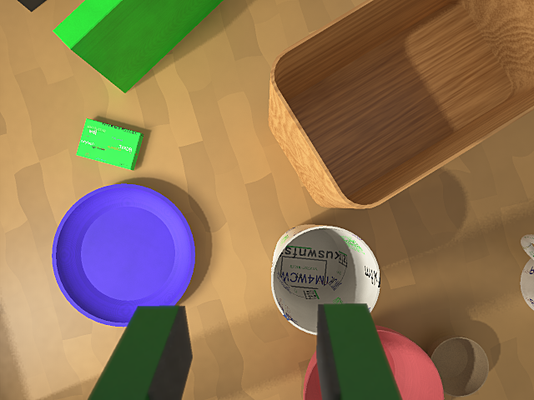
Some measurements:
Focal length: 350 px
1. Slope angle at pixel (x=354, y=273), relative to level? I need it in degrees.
87 degrees
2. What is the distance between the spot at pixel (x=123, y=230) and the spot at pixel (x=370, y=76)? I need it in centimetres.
36.0 centimetres
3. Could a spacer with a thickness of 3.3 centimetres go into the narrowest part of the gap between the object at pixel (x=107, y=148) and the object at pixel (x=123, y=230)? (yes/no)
no
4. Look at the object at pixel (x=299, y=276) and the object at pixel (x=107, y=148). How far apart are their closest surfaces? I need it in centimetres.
19.8 centimetres
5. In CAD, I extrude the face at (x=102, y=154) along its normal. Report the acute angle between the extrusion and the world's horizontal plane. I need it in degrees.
90 degrees
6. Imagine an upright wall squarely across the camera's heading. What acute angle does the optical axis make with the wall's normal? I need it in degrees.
89 degrees
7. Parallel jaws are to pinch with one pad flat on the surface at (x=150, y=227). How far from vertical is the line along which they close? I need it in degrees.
0 degrees
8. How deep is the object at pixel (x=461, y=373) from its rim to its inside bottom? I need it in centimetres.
2.4 centimetres
